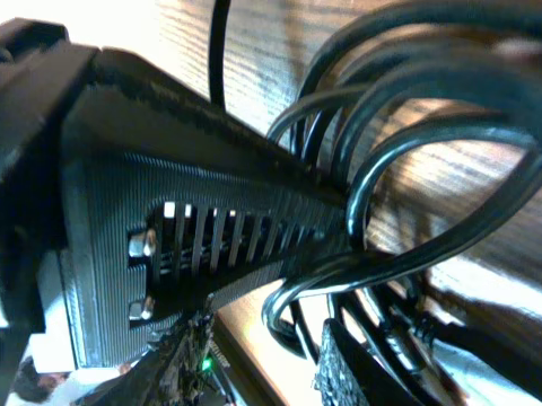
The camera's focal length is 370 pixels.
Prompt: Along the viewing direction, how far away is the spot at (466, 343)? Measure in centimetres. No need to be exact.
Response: 10 centimetres from the camera.

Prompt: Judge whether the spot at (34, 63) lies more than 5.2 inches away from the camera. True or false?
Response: False.

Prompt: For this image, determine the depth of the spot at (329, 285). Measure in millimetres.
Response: That's 103 millimetres.

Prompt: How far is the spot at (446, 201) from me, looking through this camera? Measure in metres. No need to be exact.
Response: I'd say 0.09 metres.

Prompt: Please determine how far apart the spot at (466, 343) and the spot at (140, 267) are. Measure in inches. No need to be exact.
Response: Roughly 3 inches in a straight line.

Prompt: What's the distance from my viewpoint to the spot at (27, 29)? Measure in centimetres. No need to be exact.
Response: Roughly 9 centimetres.

